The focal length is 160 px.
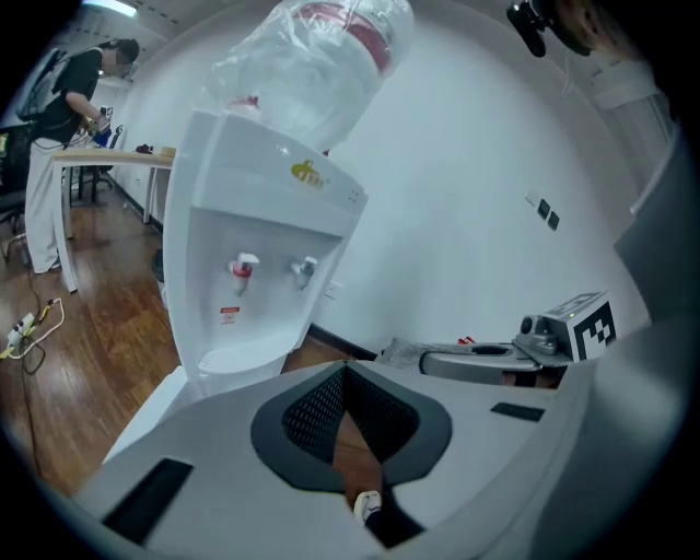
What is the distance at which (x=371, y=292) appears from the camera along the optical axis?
0.863 meters

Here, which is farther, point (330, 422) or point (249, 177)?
point (249, 177)

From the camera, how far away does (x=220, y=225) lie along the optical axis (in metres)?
0.163

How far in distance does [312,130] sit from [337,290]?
747 millimetres

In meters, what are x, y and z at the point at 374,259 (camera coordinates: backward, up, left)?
(-0.804, 0.082, -0.132)

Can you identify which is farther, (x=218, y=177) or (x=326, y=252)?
(x=326, y=252)

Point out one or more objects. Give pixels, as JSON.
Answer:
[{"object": "person", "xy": [49, 142]}]

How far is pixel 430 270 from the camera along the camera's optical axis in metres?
0.768

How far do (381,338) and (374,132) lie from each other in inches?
42.99

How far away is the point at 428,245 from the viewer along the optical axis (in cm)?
73.3

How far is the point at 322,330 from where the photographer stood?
986 millimetres

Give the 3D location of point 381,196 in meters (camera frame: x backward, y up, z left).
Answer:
(-0.706, 0.368, -0.153)

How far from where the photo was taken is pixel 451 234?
69.5cm

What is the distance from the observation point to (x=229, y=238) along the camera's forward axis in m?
0.182

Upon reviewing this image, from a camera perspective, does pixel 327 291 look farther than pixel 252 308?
Yes

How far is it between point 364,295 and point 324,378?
805 millimetres

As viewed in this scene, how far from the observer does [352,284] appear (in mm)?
869

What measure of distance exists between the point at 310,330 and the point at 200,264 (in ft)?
2.977
